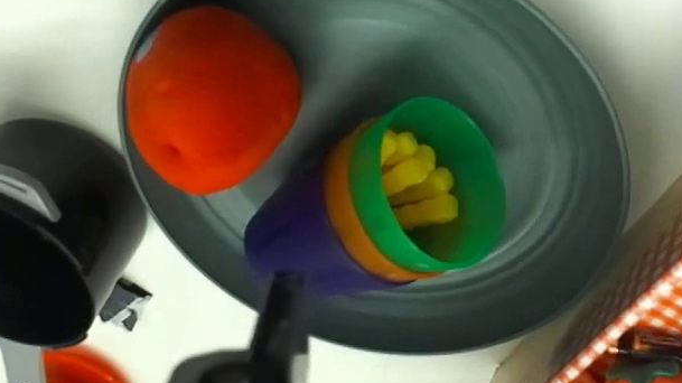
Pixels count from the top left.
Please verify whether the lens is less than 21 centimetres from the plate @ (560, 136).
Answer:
No.
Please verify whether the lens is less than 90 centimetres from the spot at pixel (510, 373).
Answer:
Yes.
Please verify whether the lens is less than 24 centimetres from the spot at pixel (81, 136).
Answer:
No.
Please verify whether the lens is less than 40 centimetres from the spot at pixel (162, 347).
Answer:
No.
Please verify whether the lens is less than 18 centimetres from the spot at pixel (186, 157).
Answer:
No.
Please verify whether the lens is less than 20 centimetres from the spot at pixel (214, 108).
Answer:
No.
